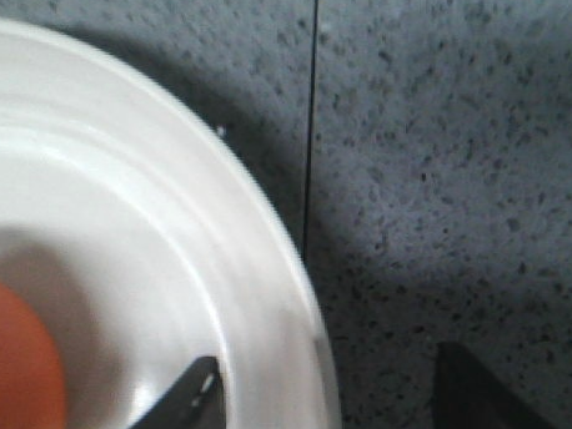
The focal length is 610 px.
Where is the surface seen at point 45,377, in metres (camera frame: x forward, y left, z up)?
(0.141, 0.053, -0.036)

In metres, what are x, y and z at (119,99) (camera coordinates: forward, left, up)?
(0.152, 0.040, 0.028)

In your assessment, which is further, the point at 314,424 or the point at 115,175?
the point at 115,175

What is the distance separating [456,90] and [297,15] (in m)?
0.047

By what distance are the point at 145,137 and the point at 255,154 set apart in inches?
1.13

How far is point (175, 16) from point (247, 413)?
109 millimetres

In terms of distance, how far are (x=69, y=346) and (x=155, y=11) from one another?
0.094m

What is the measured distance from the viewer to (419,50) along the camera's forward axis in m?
0.162

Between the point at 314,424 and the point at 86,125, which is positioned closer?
the point at 314,424

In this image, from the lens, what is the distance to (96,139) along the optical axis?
164 mm

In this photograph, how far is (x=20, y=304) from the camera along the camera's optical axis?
14.9 cm

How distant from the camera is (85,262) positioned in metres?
0.171

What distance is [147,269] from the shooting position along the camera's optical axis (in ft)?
0.548

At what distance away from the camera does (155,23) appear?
0.175 meters

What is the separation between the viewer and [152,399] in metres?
0.163

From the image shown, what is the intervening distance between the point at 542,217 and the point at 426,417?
2.31 inches

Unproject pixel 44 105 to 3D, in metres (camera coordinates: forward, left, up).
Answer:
(0.165, 0.062, 0.028)

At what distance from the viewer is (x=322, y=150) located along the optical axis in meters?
0.164

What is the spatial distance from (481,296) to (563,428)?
0.037 metres

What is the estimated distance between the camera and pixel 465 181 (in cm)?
15.7

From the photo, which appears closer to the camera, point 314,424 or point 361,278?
point 314,424
